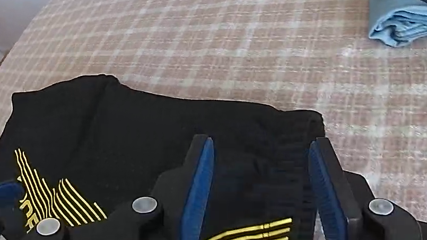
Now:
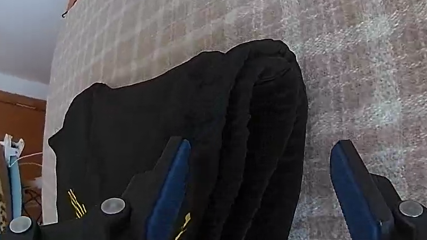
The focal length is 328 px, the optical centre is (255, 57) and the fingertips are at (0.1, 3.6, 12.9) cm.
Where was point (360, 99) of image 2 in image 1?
[357, 167]
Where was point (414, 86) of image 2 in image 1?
[390, 168]
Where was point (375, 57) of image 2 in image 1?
[372, 147]
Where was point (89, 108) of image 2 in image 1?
[98, 95]
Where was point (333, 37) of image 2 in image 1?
[348, 127]
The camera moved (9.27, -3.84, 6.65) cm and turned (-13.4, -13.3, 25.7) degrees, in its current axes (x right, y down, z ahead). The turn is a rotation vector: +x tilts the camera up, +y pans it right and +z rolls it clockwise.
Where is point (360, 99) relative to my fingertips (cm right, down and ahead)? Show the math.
Same point in image 1: (357, 167)
Lens distortion: too large to triangulate
Estimated depth ≈ 13.8 cm
Right of the camera ≈ 4.6 cm
Down from the camera ≈ 1.8 cm
From the fingertips = (right, down, depth) - fingertips = (4.6, 1.8, 13.8) - (0.1, 3.6, 12.9) = (4.5, -1.8, 0.9) cm
Between the fingers? maybe
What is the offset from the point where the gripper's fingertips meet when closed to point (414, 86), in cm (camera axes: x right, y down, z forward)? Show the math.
Same point in image 1: (390, 168)
Lens distortion: too large to triangulate
Estimated depth ≈ 12.2 cm
Right of the camera ≈ 6.5 cm
Down from the camera ≈ 1.2 cm
From the fingertips = (right, down, depth) - fingertips = (6.5, 1.2, 12.2) - (0.1, 3.6, 12.9) = (6.4, -2.4, -0.7) cm
Between the fingers? no
